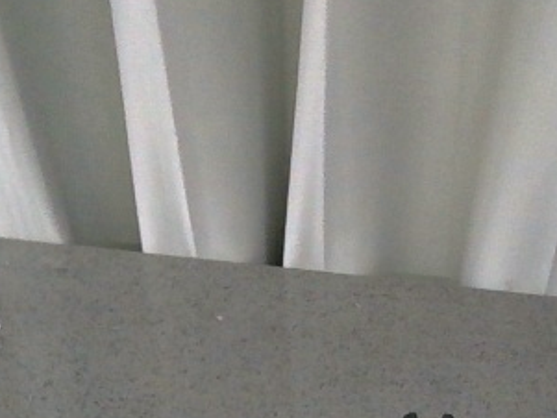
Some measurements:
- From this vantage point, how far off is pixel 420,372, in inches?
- 20.4 in
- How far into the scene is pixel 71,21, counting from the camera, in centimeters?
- 59.5 cm
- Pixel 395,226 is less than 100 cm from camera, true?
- Yes
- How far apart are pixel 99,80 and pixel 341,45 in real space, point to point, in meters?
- 0.207 m
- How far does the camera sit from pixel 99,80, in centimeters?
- 61.2 cm
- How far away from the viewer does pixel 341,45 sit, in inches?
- 20.5 in
